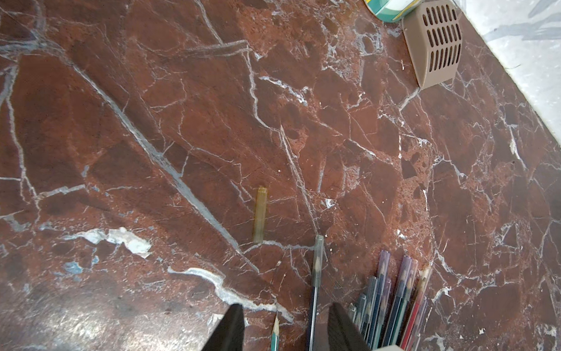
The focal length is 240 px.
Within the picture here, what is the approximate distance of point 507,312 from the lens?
373 mm

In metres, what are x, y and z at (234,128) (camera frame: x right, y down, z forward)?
(-0.041, -0.040, 0.219)

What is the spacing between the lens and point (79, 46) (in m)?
0.178

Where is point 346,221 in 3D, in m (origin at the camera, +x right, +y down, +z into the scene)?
(0.073, 0.048, 0.260)

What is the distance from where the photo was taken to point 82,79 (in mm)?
177

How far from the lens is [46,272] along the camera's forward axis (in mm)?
162

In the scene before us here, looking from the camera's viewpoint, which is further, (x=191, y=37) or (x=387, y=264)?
(x=387, y=264)

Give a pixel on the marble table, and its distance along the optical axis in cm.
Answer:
(133, 117), 18.8 cm

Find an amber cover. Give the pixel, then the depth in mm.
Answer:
(260, 214), 216 mm

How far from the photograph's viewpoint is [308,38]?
25.5 cm

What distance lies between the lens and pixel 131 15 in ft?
0.630

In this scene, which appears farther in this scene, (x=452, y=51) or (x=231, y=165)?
(x=452, y=51)

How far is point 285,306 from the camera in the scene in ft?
0.742

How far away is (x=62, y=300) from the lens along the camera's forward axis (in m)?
0.164

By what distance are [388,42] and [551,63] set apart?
355 mm

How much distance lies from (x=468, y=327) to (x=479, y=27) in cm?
45.7

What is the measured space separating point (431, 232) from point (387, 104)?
0.171 m

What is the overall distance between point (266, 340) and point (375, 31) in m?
0.345
